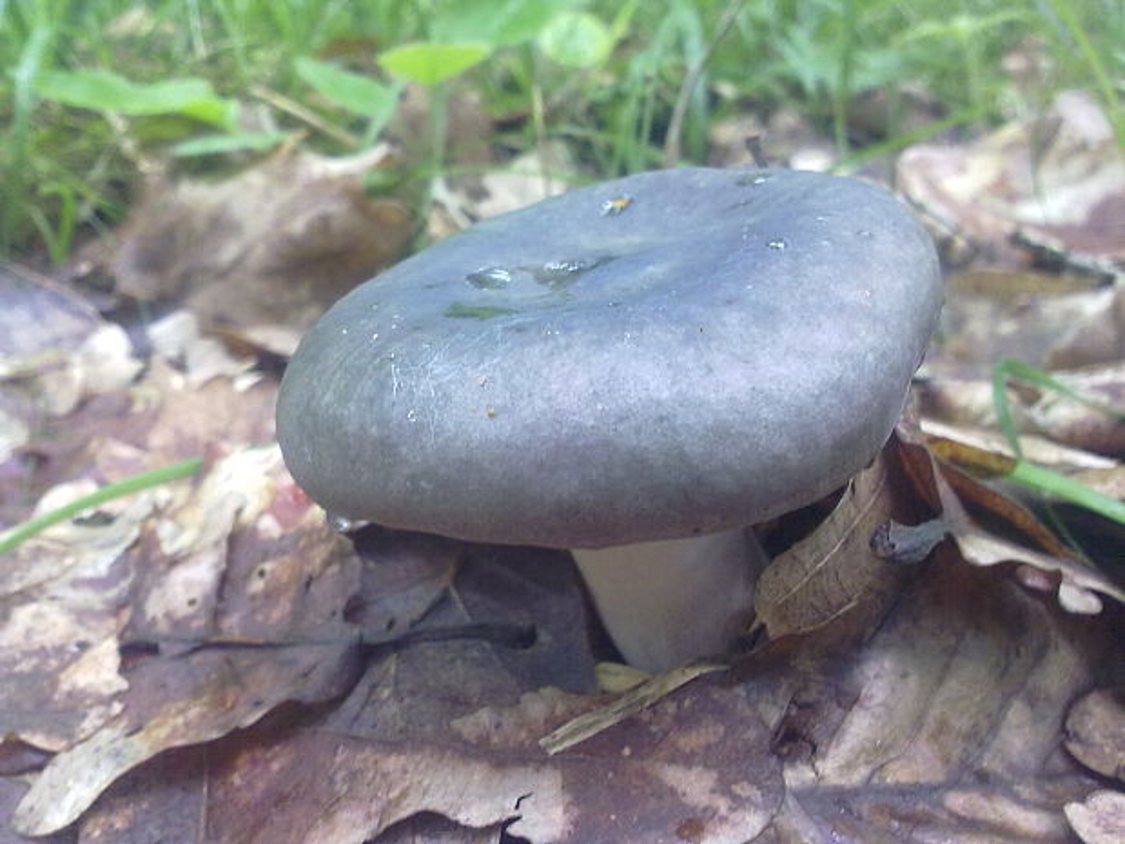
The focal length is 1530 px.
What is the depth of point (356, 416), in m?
0.182
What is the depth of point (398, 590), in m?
0.225
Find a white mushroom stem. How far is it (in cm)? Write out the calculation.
Location: (674, 594)
Edge pixels: (597, 608), (755, 579)
Span in the image = sqrt((755 - 597)^2 + (608 - 579)^2) = 161 px
Real span ≈ 2.2 cm
Distance = focal length * real span / span in the image = 1530 * 2.2 / 161 = 20.9 cm
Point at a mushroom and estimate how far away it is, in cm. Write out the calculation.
Location: (621, 382)
Edge pixels: (283, 452), (937, 311)
Span in the image = sqrt((937 - 283)^2 + (452 - 311)^2) = 669 px
Real span ≈ 7.8 cm
Distance = focal length * real span / span in the image = 1530 * 7.8 / 669 = 17.8 cm
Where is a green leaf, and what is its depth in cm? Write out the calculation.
Location: (136, 95)
Edge pixels: (37, 84), (236, 107)
Span in the image = sqrt((236 - 37)^2 + (107 - 84)^2) = 200 px
Real span ≈ 4.2 cm
Distance = focal length * real span / span in the image = 1530 * 4.2 / 200 = 32.1 cm
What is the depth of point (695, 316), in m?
0.177
